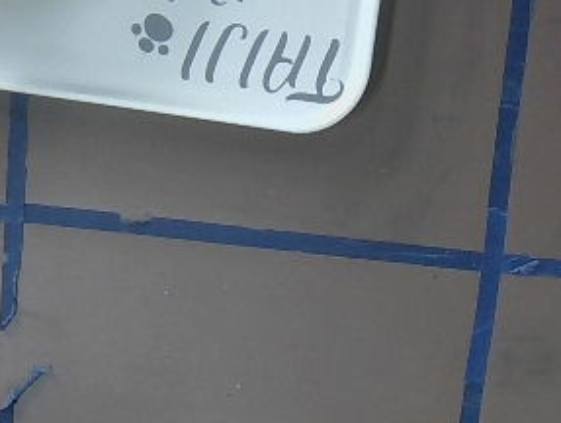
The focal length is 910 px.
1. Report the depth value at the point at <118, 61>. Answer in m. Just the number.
0.467
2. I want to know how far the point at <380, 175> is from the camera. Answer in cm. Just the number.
45.6
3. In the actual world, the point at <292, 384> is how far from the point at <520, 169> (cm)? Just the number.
15.9
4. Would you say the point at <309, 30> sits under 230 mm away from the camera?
No
